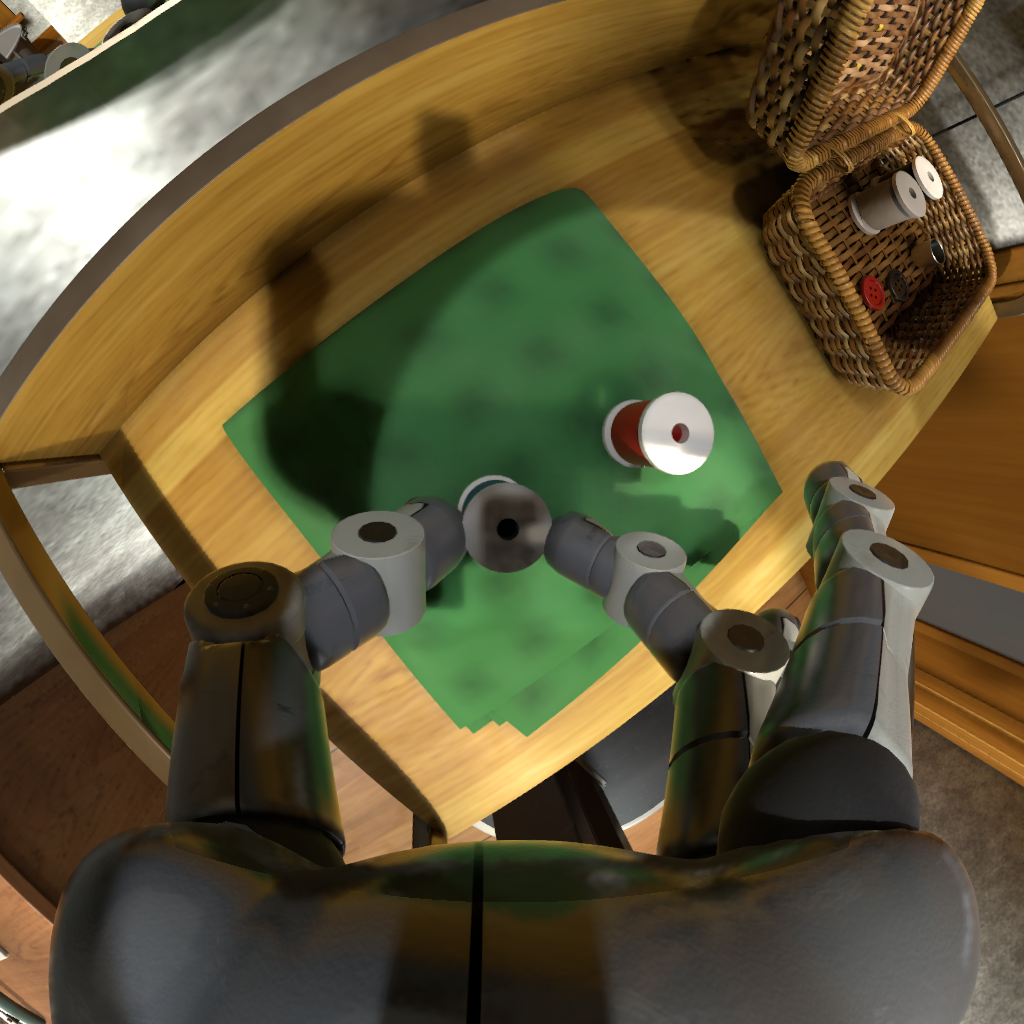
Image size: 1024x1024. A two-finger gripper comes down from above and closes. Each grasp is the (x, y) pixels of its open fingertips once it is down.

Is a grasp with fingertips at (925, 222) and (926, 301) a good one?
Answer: No

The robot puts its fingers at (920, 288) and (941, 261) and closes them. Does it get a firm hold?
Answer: No

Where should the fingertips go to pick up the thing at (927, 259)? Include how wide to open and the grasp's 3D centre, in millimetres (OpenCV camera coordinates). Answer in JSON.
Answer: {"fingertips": [[917, 275], [926, 238]], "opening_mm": 37, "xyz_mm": [265, -165, 213]}

